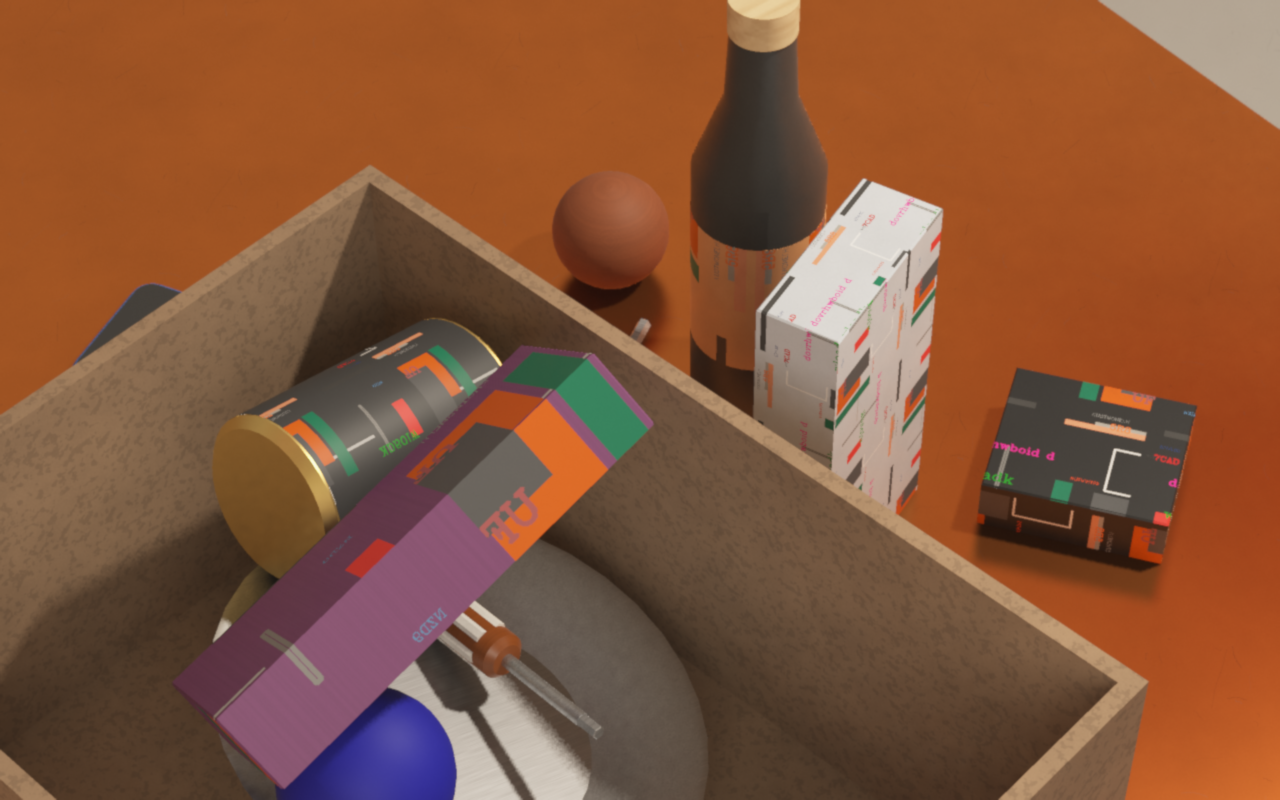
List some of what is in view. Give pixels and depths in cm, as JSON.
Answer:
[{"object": "box", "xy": [1087, 465], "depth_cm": 123.0}, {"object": "can", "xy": [339, 437], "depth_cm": 106.4}]

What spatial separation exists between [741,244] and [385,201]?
0.158m

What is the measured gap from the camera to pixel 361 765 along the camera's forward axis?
3.225 ft

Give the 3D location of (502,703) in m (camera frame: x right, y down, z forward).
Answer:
(-0.056, 0.123, 1.119)

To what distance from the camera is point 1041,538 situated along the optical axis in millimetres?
1237

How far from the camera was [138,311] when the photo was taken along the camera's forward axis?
133.0 centimetres

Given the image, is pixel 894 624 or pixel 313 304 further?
pixel 313 304

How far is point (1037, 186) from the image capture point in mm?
1396

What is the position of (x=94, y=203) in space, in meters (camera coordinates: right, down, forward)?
(-0.275, -0.099, 1.395)

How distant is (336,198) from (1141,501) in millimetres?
376

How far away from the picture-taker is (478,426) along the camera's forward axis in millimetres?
1012

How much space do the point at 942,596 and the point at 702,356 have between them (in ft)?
0.910

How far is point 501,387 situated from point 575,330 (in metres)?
0.075

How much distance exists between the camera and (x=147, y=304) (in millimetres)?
1334

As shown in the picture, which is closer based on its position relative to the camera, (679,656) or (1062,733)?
(1062,733)

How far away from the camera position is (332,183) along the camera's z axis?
140.3cm

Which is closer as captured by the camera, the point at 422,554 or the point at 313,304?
the point at 422,554

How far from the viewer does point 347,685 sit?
96.0 cm
